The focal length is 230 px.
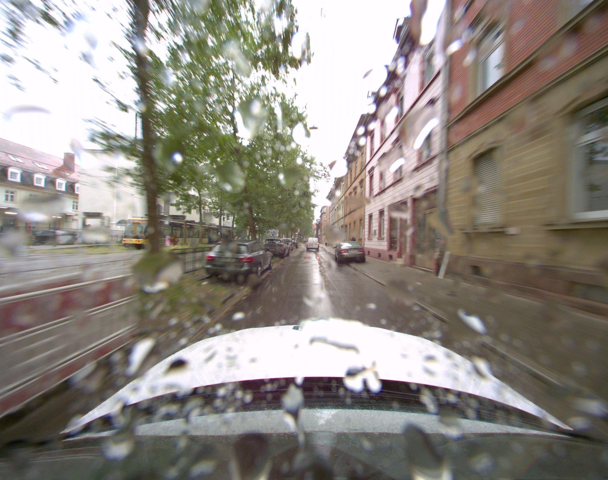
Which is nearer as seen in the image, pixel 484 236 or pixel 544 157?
pixel 544 157

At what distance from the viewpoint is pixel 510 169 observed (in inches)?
223

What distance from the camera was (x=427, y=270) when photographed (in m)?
9.35

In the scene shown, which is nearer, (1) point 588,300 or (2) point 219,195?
(1) point 588,300

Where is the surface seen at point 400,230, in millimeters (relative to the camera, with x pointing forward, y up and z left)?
(12379, 408, -5001)

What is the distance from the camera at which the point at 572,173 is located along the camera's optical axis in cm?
453

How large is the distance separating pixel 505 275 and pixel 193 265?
954 centimetres

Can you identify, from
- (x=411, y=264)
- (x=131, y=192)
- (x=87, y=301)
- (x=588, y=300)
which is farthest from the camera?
(x=131, y=192)

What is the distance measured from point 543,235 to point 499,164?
2.23 metres

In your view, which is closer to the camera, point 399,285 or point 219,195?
point 399,285

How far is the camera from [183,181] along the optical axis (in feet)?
18.2

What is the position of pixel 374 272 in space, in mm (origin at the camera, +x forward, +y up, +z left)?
(10105, -1502, -2916)

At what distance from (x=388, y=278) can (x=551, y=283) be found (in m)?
4.44

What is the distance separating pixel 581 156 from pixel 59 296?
851cm

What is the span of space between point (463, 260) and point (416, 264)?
3653mm

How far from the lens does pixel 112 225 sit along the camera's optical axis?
32.5 metres

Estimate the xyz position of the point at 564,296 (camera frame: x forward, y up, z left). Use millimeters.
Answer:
(4338, -1095, -4892)

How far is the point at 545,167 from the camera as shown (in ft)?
15.7

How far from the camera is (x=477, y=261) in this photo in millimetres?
6647

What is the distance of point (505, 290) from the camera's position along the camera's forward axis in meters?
5.68

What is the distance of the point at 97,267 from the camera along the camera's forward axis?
8.21ft

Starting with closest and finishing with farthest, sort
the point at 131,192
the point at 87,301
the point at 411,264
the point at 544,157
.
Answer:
the point at 87,301 < the point at 544,157 < the point at 411,264 < the point at 131,192

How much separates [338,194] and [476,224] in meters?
34.4
